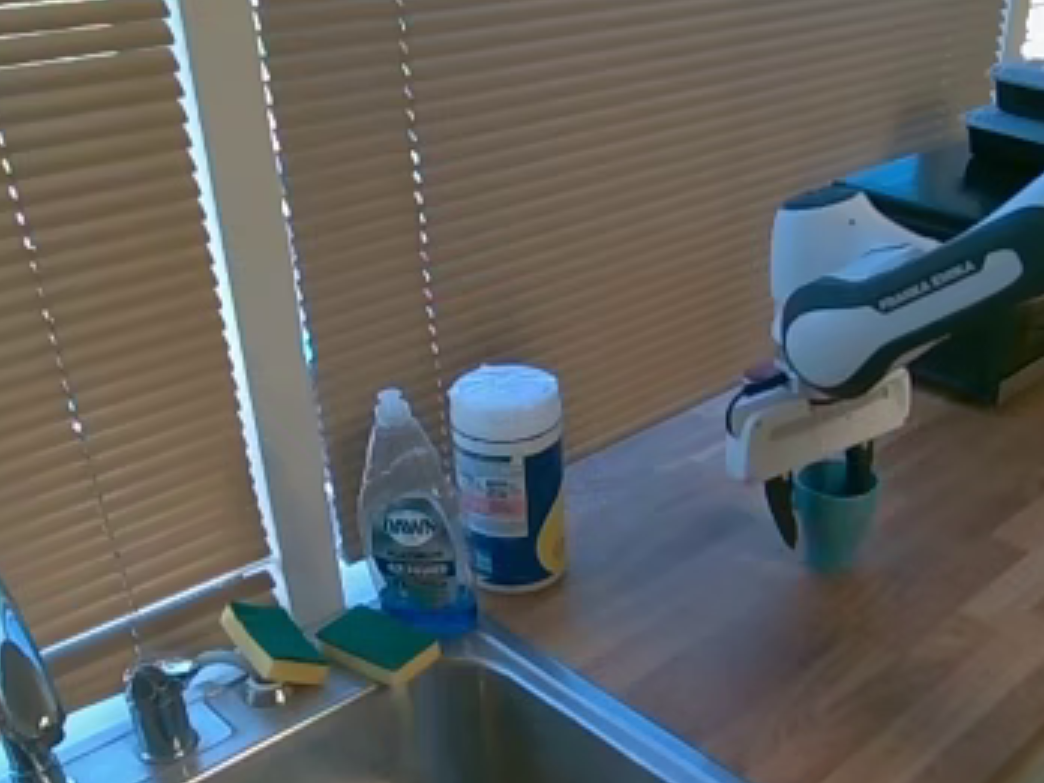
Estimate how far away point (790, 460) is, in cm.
113.5
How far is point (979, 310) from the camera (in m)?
0.855
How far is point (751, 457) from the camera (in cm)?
110.9
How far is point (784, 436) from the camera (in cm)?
111.8
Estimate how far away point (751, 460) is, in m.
1.111
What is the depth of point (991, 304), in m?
0.848
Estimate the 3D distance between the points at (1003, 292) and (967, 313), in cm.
3.1
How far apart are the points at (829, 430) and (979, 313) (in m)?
0.297
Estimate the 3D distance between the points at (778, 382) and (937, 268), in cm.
26.0
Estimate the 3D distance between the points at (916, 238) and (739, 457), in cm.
24.8
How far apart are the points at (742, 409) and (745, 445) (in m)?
0.033
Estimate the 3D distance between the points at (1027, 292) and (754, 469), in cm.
34.3
